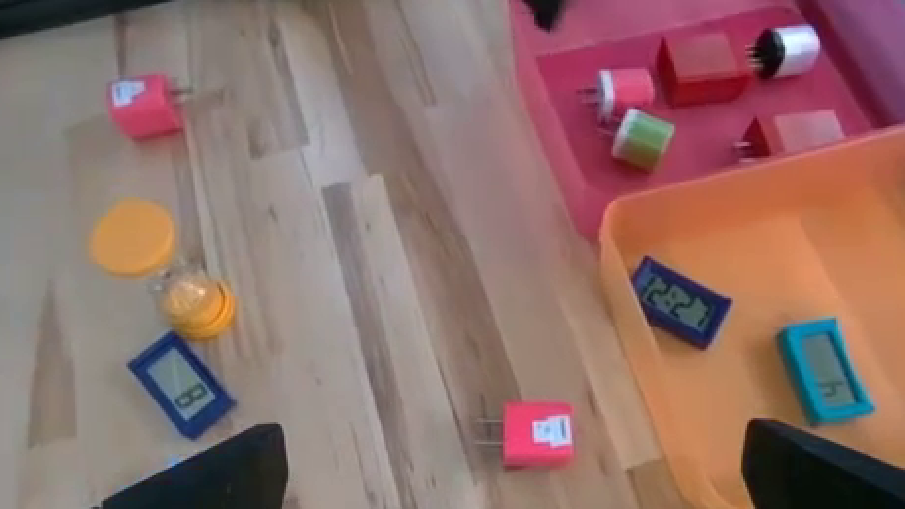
Q1. Would tapping the orange tray at (821, 235) from the left move it closer to the middle of the image?
A1. No.

Q2. Trimming one side off the image so that the part of the orange tray at (821, 235) is cut out, which side goes, the right or left?
A2. Right.

